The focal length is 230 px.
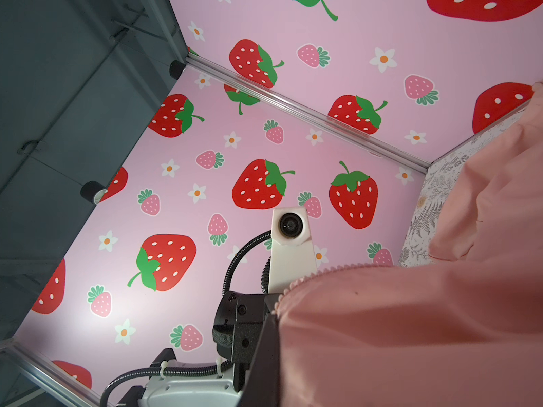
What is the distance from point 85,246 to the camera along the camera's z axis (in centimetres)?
75.3

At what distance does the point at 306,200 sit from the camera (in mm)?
763

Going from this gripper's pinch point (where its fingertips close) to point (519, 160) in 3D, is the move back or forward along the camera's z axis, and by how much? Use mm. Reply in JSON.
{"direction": "forward", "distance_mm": 195}

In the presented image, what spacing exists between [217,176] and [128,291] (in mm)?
424

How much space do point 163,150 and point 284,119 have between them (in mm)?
445

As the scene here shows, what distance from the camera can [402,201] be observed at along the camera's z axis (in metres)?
0.75

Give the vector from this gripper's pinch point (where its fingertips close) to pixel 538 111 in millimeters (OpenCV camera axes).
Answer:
(347, -162, 187)

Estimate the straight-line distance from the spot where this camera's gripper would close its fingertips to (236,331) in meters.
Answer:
0.11

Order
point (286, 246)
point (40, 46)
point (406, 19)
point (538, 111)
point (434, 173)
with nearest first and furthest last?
point (286, 246), point (538, 111), point (406, 19), point (434, 173), point (40, 46)

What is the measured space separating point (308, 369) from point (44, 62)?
3254mm

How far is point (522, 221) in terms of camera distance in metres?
0.24

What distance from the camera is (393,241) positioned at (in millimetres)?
720

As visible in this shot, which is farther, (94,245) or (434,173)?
(94,245)

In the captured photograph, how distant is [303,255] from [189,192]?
65.4 cm

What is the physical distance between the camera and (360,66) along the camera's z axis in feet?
1.89

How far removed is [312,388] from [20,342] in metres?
1.03

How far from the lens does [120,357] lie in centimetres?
68.2

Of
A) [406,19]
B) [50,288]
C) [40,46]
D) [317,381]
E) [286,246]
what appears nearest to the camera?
[317,381]

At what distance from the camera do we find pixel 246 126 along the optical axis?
83.2cm

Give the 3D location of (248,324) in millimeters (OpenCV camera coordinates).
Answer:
(-18, 93, 192)

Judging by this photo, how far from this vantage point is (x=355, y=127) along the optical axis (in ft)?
2.54

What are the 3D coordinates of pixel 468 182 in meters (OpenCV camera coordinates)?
(0.335, -0.034, 0.374)

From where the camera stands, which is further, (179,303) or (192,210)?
(192,210)

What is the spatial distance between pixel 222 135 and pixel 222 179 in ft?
0.52

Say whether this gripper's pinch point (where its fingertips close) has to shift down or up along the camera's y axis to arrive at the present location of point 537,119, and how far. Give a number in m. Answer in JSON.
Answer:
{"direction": "up", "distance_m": 0.155}

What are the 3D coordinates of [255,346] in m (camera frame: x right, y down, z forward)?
(-0.013, 0.107, 0.187)

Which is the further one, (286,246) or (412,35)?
(412,35)
